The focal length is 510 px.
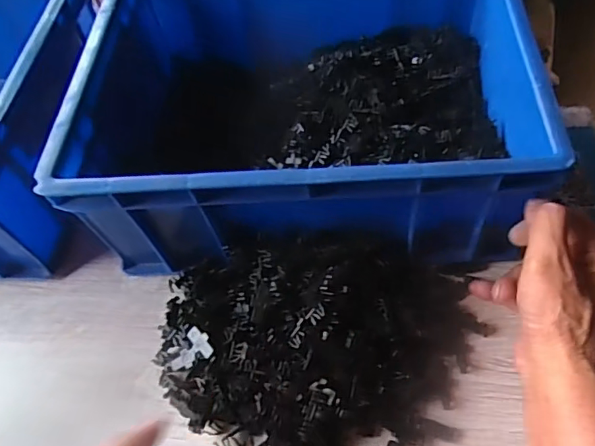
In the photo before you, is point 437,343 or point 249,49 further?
point 249,49

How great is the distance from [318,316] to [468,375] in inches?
4.76

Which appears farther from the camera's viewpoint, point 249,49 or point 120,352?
point 249,49

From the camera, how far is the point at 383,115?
450mm

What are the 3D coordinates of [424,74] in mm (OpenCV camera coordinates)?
(122, -141, 476)

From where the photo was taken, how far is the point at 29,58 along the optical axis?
1.385 ft

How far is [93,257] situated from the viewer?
1.535 ft

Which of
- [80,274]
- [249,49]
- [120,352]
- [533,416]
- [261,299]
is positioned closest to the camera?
[533,416]

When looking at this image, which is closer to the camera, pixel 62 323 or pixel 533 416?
pixel 533 416

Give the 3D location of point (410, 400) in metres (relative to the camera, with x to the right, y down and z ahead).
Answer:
(0.081, 0.125, 0.353)

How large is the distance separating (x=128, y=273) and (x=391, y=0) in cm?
34.9

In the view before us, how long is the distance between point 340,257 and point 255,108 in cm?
43.3

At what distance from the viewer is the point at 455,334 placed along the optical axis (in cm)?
37.6

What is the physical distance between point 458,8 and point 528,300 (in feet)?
1.026

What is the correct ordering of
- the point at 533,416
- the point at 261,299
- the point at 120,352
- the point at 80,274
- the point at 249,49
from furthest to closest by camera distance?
1. the point at 249,49
2. the point at 80,274
3. the point at 120,352
4. the point at 261,299
5. the point at 533,416

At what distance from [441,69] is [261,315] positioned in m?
0.281

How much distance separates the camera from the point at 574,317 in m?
0.286

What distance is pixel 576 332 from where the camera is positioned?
285mm

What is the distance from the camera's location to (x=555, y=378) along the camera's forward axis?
0.285 metres

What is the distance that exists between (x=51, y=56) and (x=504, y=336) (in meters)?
0.423

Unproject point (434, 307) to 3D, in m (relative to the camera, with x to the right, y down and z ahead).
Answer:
(0.108, 0.066, 0.388)

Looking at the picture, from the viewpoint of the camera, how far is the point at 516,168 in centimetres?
30.3

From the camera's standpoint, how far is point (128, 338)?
1.371 ft
